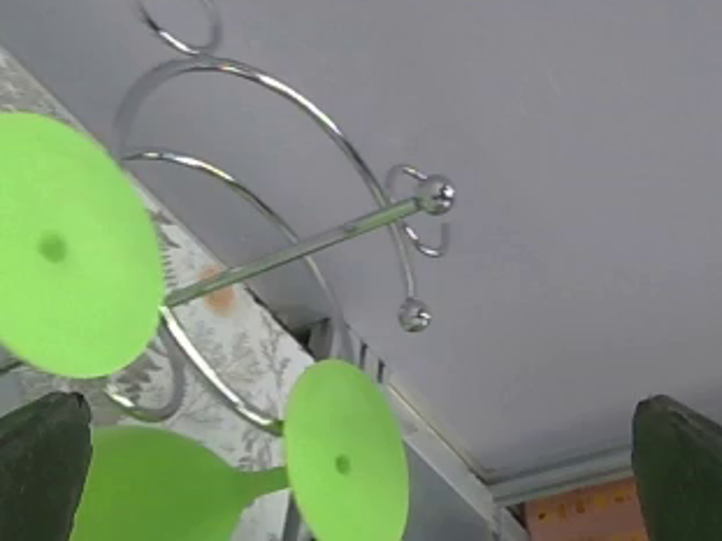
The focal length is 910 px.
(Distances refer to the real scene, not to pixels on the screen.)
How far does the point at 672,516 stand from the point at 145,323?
17.2 cm

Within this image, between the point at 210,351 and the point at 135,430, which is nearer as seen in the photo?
the point at 135,430

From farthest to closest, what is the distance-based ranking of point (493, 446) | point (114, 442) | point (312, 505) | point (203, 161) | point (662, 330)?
point (493, 446) > point (662, 330) > point (203, 161) > point (114, 442) > point (312, 505)

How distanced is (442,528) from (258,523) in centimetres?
27.1

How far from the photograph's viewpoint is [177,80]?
0.672 m

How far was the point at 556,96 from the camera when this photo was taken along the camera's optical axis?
64.4cm

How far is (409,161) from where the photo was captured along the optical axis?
700 mm

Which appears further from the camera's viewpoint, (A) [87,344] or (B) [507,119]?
(B) [507,119]

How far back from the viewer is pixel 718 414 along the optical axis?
0.873 m

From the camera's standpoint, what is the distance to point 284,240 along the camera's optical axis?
0.760 meters

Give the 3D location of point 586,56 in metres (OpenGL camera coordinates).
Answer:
(0.155, 0.146, -0.620)

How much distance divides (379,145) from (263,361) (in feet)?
0.633

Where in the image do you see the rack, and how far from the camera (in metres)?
[326, 233], 0.331 metres

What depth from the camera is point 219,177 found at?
706mm

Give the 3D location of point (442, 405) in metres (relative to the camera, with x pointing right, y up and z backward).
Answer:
(0.082, -0.137, -0.912)

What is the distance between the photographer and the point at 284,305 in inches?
31.71

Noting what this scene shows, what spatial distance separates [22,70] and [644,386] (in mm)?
608

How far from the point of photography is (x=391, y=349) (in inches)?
33.84
